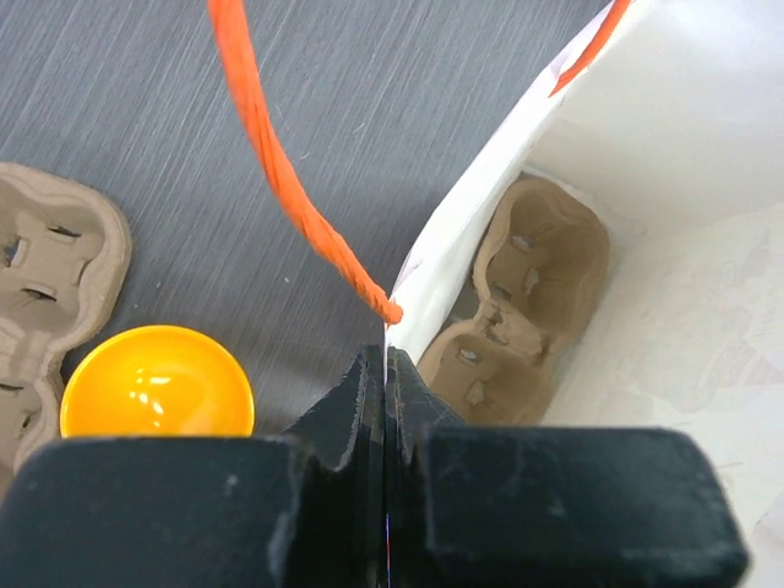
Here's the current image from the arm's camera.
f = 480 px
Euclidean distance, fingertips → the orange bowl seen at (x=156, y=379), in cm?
23.4 cm.
